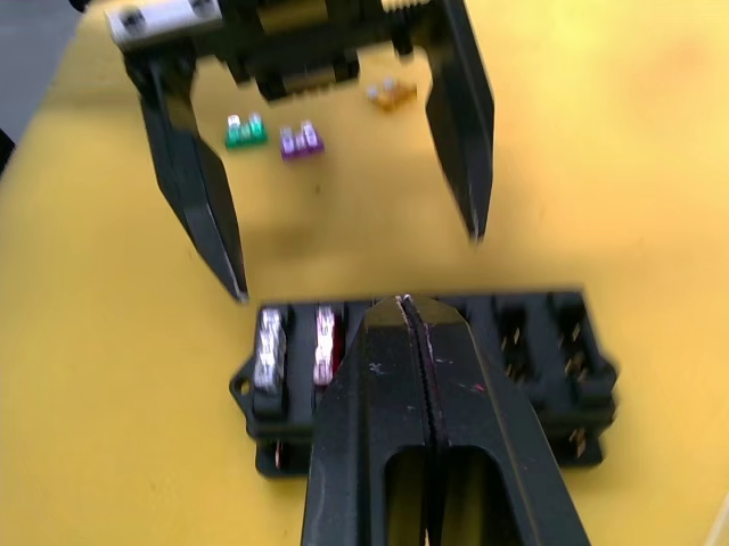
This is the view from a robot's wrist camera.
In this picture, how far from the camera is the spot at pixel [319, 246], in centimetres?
The spot at pixel [319, 246] lies at roughly 17.3 centimetres from the camera.
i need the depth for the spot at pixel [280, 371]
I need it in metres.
The spot at pixel [280, 371] has a depth from the camera of 0.117 metres.
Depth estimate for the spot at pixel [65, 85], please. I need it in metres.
In camera coordinates, the spot at pixel [65, 85] has a depth of 0.259 metres.
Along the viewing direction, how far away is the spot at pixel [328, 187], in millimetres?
The camera is separated from the spot at pixel [328, 187] by 190 millimetres.
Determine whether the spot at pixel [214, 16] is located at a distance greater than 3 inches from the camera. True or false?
true
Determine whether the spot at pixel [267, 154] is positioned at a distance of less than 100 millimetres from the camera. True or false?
false
